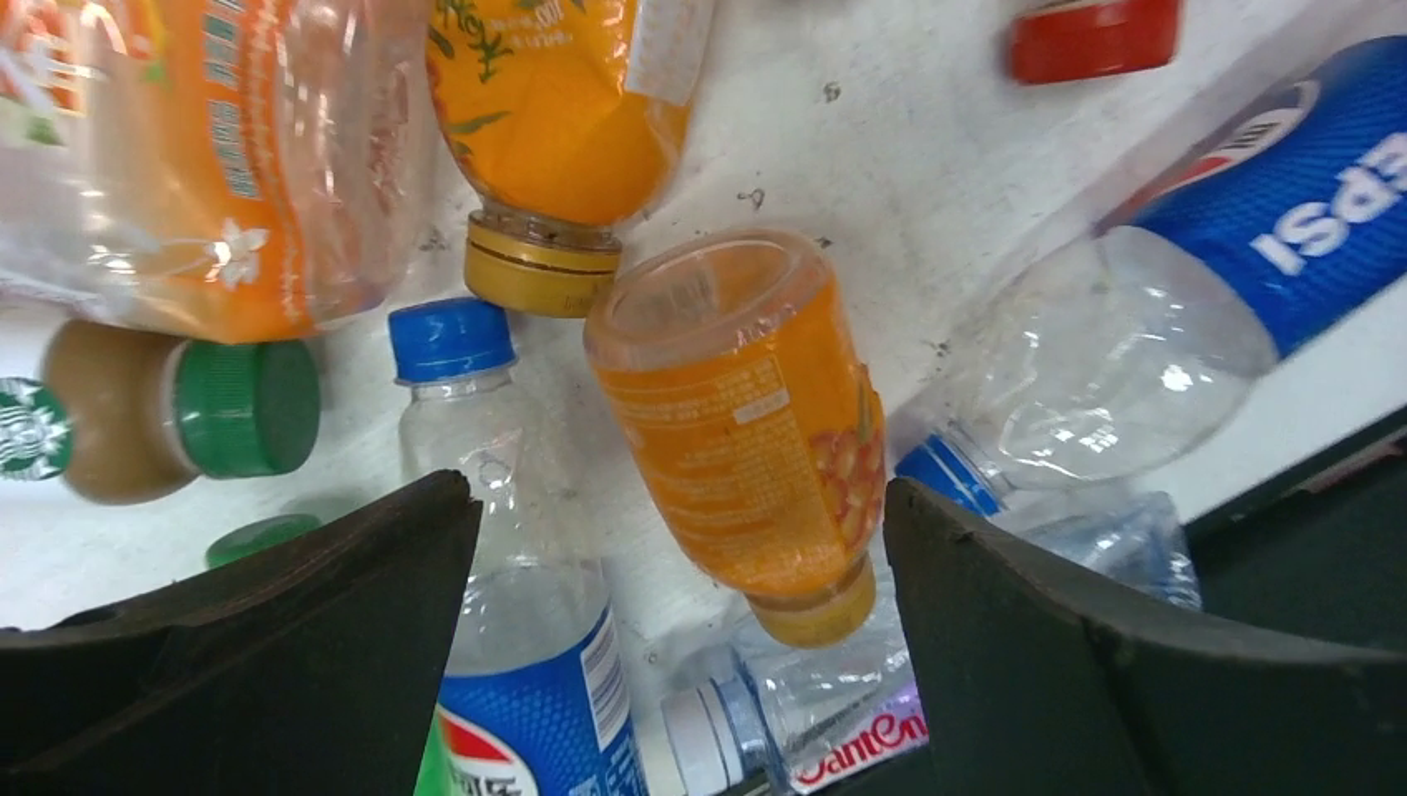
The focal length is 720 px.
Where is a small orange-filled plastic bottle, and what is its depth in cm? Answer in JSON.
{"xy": [744, 441], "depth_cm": 15.9}
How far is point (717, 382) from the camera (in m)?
0.15
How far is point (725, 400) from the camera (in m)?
0.15
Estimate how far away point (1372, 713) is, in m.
0.04
